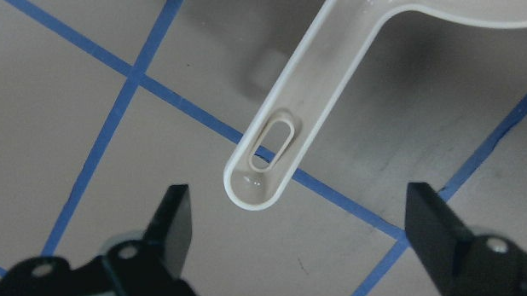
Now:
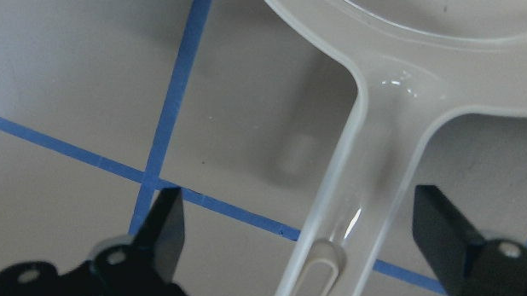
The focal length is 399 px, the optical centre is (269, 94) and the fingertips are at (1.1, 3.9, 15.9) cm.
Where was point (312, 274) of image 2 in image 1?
[273, 132]
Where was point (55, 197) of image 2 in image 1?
[43, 80]
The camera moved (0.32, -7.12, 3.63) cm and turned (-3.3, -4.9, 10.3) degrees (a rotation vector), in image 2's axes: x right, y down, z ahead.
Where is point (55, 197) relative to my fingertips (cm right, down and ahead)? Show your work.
Same point in image 1: (43, 80)
Lens distortion: small
Without the rotation = (43, 80) rotated by (3.3, 4.9, -10.3) degrees = (85, 94)
Disparity in y = 94 - 197 = -103 px
Pixels from centre = 94 - 94 = 0 px
Depth = (focal length * move down - pixels from centre * move ahead) / disparity = (399 * (-7.12) - 0 * 3.63) / (-103) = (-2840.88 - 0) / (-103) = -2840.88 / (-103) = 27.6 cm
Right of the camera = (x - centre x) * depth / focal length = (55 - 269) * 27.6 / 399 = -14.8 cm
Down from the camera = (y - centre y) * depth / focal length = (197 - 94) * 27.6 / 399 = 7.1 cm
Offset = (right, down, depth) - fingertips = (-14.8, 7.1, 27.6) - (1.1, 3.9, 15.9) = (-15.9, 3.2, 11.7) cm
Between the fingers? no
